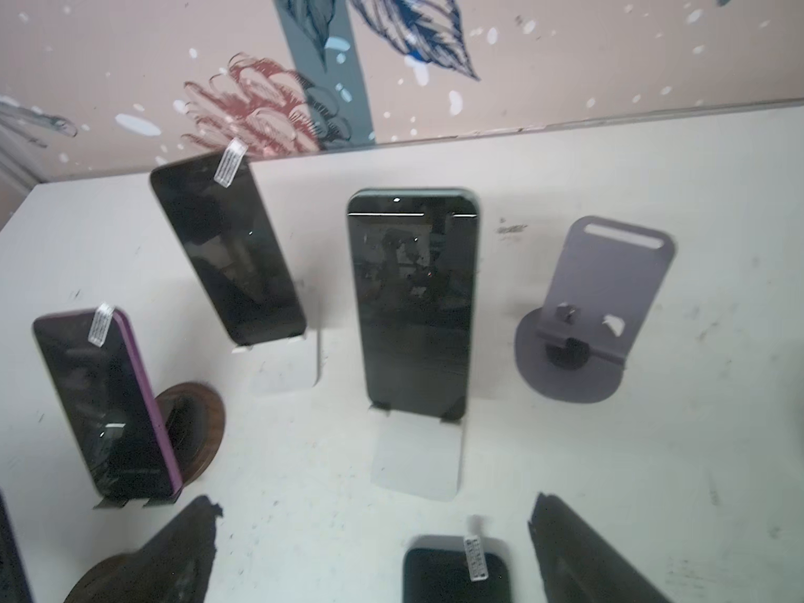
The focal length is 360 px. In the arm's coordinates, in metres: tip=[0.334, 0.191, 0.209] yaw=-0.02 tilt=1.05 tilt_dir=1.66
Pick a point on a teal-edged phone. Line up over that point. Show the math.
Teal-edged phone: pixel (414, 300)
Where the gripper would land: (426, 544)
Gap right in the picture ≈ 0.010 m, ignoring height (the point only appears left of the landing spot because of the viewpoint)
Gap up in the picture ≈ 0.109 m
Picture right, in the arm's axes = (cos(yaw), sin(yaw)) = (cos(-0.02), sin(-0.02)) = (1.000, -0.020)
Picture up, in the arm's axes = (-sin(yaw), cos(yaw)) = (0.020, 1.000)
Move = gap right · picture right + gap up · picture up = 0.010 · (1.000, -0.020) + 0.109 · (0.020, 1.000) = (0.012, 0.109) m
Target = tip + move = (0.334, 0.191) + (0.012, 0.109) = (0.346, 0.300) m
Distance to move = √(0.012² + 0.109²) = 0.110 m
Lined up already (within 0.02 m)? 0.110 ≥ 0.02, so no
